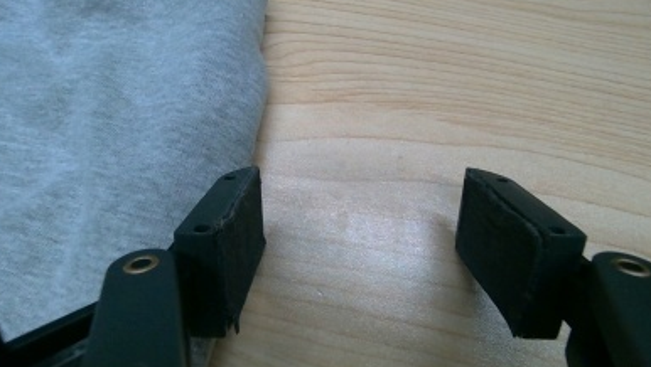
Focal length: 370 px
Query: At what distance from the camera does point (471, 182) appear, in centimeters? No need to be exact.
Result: 9 cm
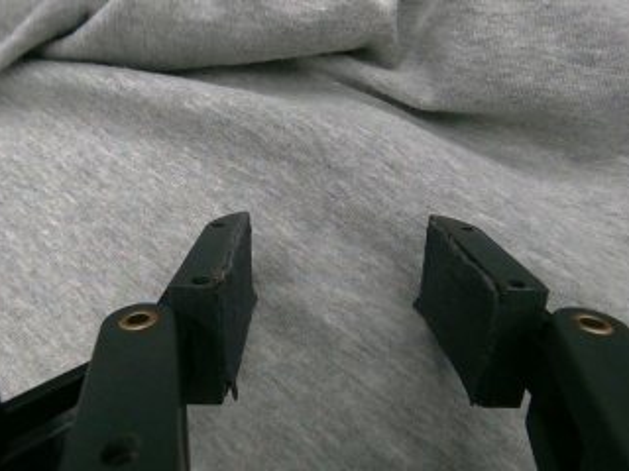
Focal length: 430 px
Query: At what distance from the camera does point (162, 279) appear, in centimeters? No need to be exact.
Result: 9 cm
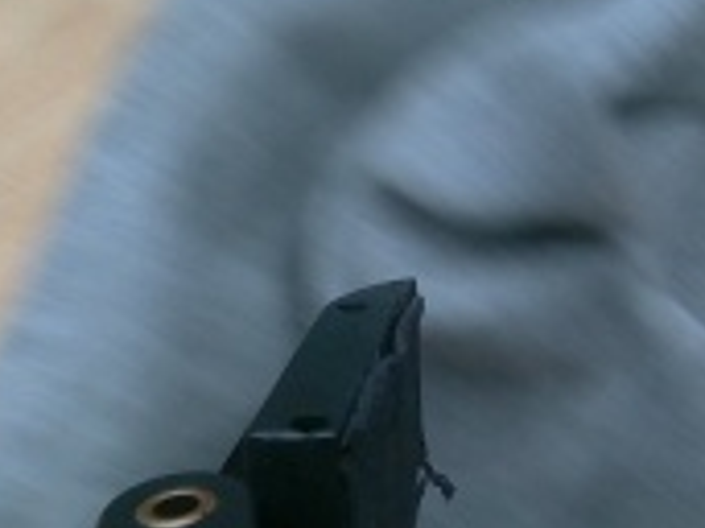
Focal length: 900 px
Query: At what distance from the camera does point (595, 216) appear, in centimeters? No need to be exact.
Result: 17 cm
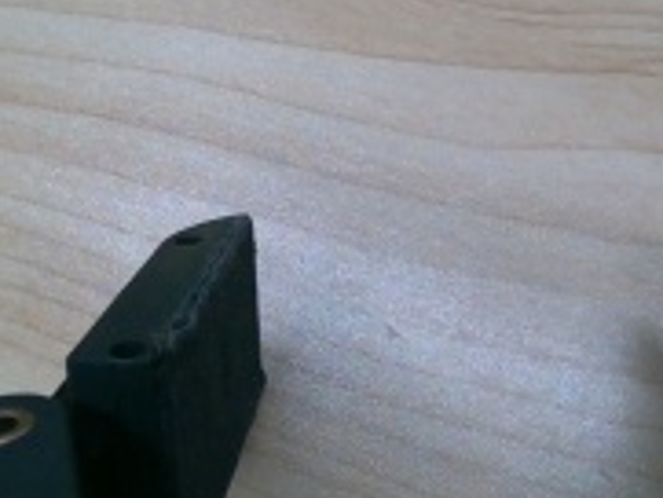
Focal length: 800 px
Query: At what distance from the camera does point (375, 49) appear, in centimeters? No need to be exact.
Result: 14 cm
